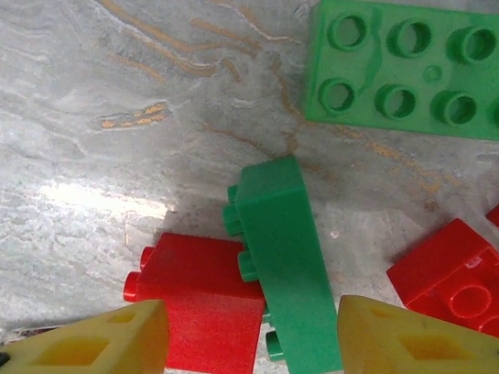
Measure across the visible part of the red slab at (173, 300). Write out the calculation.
True span ~ 4.2 cm
Endpoints: (124, 293), (262, 313)
Apparent span = sqrt((262 - 124)**2 + (313 - 293)**2) = 139 px
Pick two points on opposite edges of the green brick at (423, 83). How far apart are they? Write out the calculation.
True span ~ 3.1 cm
Endpoints: (419, 131), (431, 8)
Apparent span = sqrt((431 - 419)**2 + (131 - 8)**2) = 124 px
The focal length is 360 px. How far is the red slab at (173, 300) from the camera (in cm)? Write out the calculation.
Depth = focal length * true span / apparent span = 360 * 4.2 / 139 = 10.9 cm
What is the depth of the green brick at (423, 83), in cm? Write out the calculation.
Depth = focal length * true span / apparent span = 360 * 3.1 / 124 = 9.0 cm
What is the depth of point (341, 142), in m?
0.119
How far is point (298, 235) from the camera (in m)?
0.100
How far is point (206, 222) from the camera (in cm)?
13.1
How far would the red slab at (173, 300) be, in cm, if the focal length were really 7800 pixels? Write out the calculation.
Depth = focal length * true span / apparent span = 7800 * 4.2 / 139 = 235.7 cm
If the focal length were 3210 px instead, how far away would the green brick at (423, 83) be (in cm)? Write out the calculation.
Depth = focal length * true span / apparent span = 3210 * 3.1 / 124 = 80.2 cm
